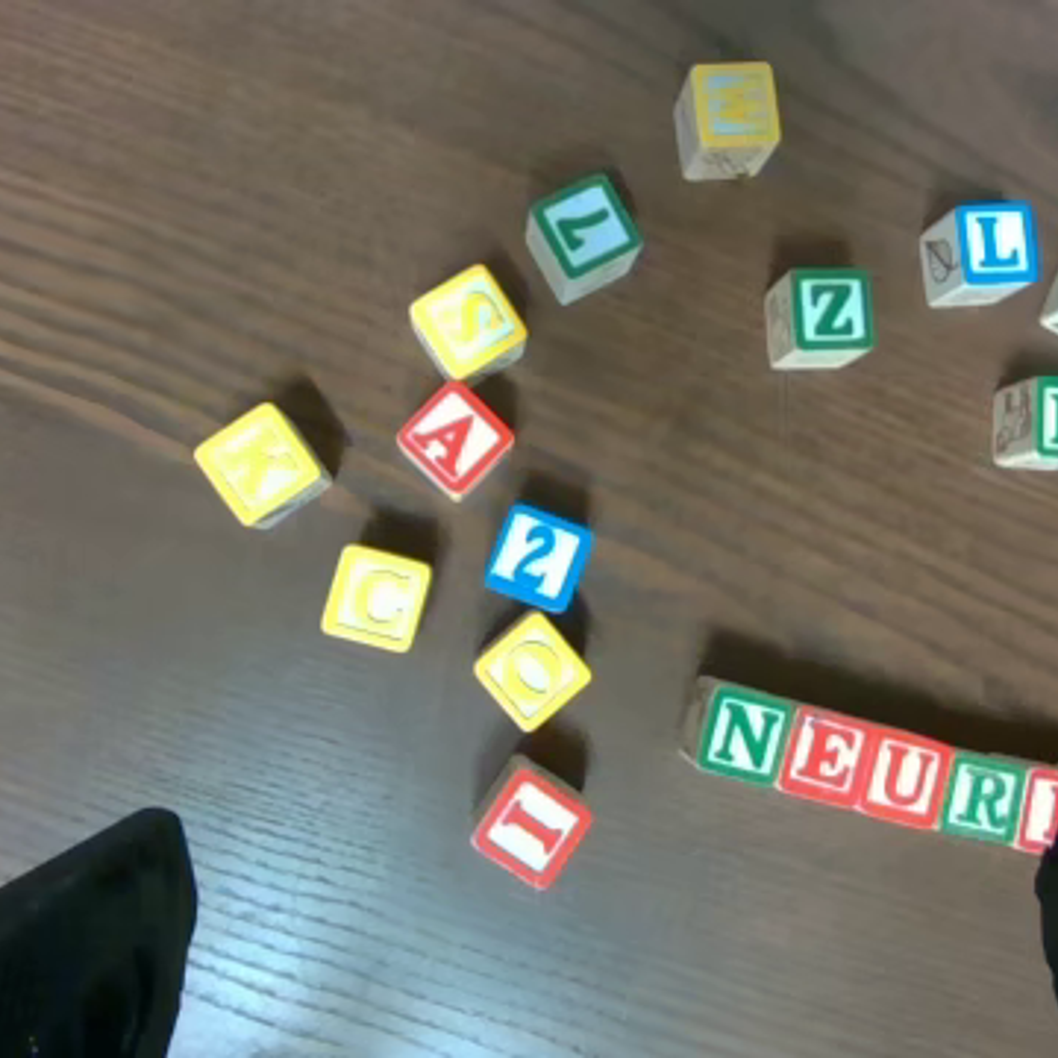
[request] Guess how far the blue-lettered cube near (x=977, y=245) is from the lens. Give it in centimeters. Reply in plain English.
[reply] The camera's distance to the blue-lettered cube near (x=977, y=245) comes out to 35.0 centimeters.
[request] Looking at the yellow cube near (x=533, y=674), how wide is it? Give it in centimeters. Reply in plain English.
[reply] The span of the yellow cube near (x=533, y=674) from edge to edge is 2.9 centimeters.
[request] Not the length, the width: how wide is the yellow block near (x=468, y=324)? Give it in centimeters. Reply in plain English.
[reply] A grasp on the yellow block near (x=468, y=324) requires a jaw opening of about 3.1 centimeters.
